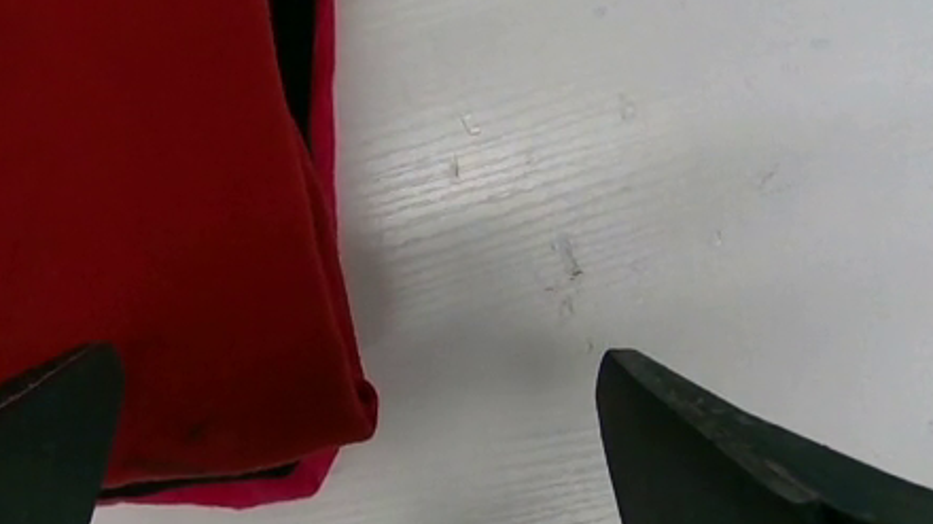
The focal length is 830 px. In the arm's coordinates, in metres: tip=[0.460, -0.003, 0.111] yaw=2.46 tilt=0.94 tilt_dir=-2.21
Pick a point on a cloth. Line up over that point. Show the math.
Cloth: at (11, 147)
Going straight down, the gripper lands at: (371, 352)
Offset right in the picture: about -0.069 m
Offset up in the picture: about 0.041 m
Picture right, in the arm's axes = (cos(yaw), sin(yaw)) = (cos(2.46), sin(2.46)) = (-0.777, 0.630)
Picture up, in the arm's axes = (-sin(yaw), cos(yaw)) = (-0.630, -0.777)
Move = offset right * picture right + offset up * picture up = -0.069 * (-0.777, 0.630) + 0.041 * (-0.630, -0.777) = (0.028, -0.075) m
New position = tip + move = (0.460, -0.003) + (0.028, -0.075) = (0.488, -0.078) m
Length of the move = sqrt(0.028^2 + (-0.075)^2) = 0.080 m
Lined up already (within 0.02 m)? 0.080 >= 0.02, so no
